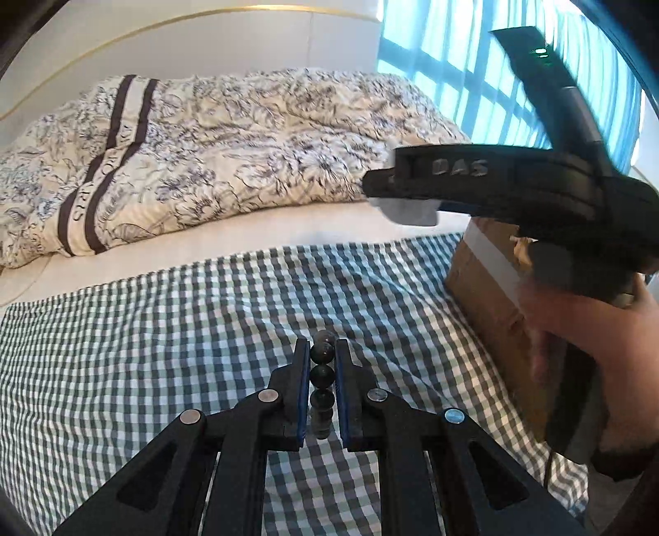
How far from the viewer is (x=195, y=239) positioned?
379mm

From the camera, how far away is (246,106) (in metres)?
0.54

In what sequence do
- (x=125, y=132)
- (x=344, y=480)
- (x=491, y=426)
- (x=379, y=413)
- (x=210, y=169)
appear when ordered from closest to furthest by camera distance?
(x=379, y=413), (x=344, y=480), (x=491, y=426), (x=210, y=169), (x=125, y=132)

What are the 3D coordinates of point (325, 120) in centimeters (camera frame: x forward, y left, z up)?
(53.4, -1.4, 40.1)

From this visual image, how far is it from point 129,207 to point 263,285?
301 millimetres

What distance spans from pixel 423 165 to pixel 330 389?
4.28 inches

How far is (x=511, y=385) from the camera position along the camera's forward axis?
0.720 feet

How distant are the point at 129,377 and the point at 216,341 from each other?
11.6cm

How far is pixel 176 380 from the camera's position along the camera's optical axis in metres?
0.22

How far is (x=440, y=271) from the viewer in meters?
0.34

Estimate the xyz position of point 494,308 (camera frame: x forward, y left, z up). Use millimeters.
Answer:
(238, -198, -28)

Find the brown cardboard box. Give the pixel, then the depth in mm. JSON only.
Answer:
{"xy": [494, 297], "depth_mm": 234}

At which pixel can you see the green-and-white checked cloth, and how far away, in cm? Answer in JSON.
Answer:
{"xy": [165, 338], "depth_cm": 24.8}

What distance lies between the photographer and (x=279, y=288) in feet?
1.03

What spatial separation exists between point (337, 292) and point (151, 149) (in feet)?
1.99

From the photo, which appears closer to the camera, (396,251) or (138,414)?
(138,414)

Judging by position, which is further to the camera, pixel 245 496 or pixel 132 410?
pixel 132 410

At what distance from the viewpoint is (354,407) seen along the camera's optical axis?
2.80 inches

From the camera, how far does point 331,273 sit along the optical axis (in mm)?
327
